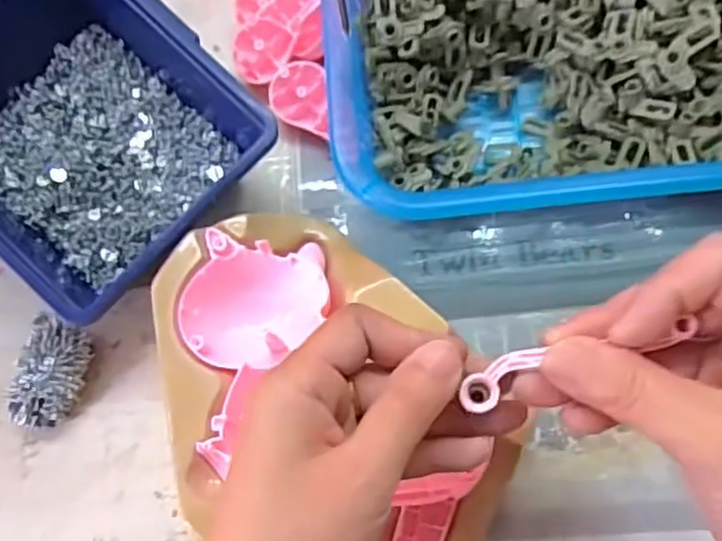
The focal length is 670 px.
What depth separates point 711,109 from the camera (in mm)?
355

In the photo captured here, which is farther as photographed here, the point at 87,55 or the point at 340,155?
the point at 87,55

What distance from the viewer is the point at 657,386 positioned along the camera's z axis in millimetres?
212

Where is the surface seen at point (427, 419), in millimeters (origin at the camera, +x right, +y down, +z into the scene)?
(22, 50, 221)

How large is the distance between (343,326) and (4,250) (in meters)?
0.182

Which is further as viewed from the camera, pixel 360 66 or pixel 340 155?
pixel 360 66

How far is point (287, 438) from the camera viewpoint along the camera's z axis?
21.1 cm

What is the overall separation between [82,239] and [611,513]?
1.010ft

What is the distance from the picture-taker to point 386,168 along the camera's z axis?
1.162ft

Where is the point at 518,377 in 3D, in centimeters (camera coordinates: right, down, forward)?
(5.5, 3.8, 23.5)

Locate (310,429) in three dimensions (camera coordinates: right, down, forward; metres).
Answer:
(-0.017, 0.052, 0.215)

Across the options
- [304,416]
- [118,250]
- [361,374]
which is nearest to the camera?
[304,416]

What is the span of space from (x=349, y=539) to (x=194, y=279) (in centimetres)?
16.3

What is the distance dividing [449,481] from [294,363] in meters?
0.108

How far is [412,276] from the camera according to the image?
1.208ft

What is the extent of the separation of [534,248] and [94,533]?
0.908 feet

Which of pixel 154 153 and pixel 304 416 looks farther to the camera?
pixel 154 153

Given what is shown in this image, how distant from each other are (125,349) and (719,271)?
28.8 cm

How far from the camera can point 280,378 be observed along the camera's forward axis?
0.725 feet

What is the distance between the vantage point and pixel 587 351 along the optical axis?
222 mm

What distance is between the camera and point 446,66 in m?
0.382

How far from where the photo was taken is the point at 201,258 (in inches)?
12.69

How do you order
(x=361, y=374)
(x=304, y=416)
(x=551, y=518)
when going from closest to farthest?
(x=304, y=416), (x=361, y=374), (x=551, y=518)
